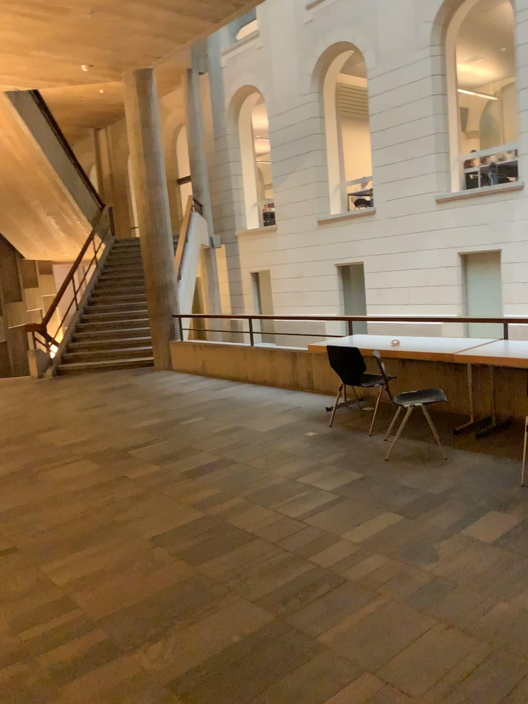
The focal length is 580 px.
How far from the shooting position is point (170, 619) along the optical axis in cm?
269

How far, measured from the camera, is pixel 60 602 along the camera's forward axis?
2895 millimetres

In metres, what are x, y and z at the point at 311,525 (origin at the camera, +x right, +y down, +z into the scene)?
(0.28, 1.06, 3.54)

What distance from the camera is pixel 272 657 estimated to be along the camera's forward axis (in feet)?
7.77

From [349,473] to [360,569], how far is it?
1.40 m

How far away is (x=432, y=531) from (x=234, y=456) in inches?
81.0

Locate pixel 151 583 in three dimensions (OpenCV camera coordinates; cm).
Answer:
(-59, 120, 301)

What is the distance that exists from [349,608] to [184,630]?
2.45 feet

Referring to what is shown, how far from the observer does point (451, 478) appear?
4086 mm

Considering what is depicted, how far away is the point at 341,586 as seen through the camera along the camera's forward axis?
2.84 metres

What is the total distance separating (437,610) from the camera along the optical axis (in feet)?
8.46

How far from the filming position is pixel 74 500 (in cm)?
421

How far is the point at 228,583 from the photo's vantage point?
116 inches

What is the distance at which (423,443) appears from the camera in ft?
16.0

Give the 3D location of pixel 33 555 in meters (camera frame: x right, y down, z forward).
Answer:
(-1.36, 1.20, 3.42)
